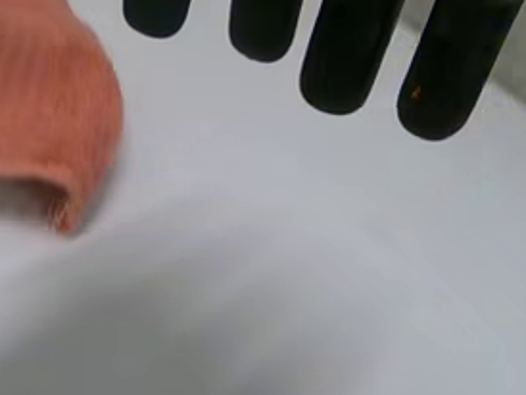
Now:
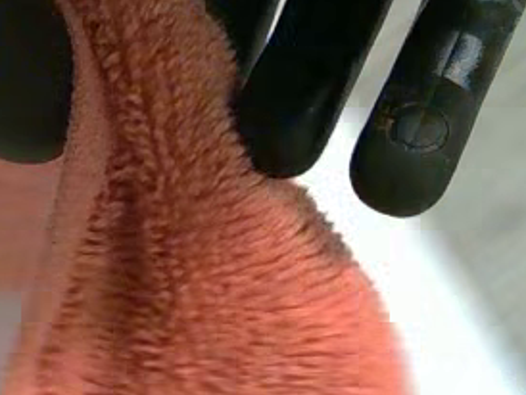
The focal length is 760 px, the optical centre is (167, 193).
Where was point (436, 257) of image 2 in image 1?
out of view
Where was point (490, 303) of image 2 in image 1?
out of view
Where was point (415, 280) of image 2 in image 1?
out of view
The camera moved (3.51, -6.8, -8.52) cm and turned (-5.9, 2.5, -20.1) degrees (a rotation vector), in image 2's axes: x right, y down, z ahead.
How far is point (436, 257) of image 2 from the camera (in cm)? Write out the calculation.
Match in image 1: out of view, so can't triangulate
Depth ≈ 66.9 cm
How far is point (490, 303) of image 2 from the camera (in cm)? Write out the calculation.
Match in image 1: out of view, so can't triangulate
Depth ≈ 68.9 cm
